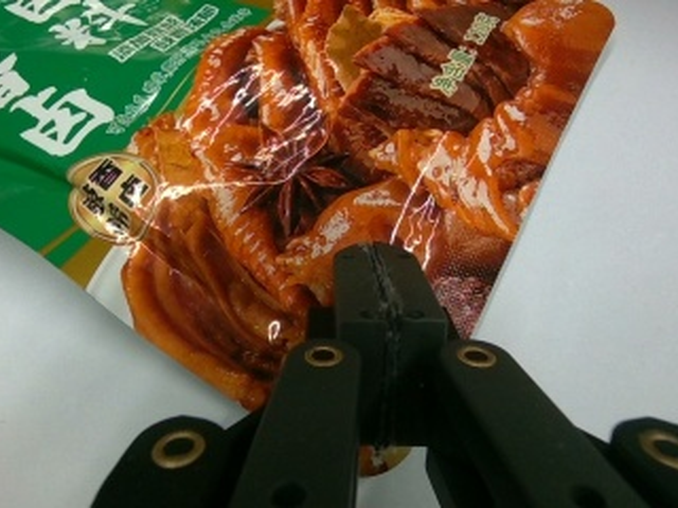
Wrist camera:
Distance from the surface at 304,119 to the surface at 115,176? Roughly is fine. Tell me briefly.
Around 5 centimeters, point to point.
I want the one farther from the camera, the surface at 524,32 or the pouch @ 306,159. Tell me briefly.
The surface at 524,32, it's more distant.
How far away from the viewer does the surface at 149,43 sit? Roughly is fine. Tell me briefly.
It's roughly 14 centimeters from the lens.
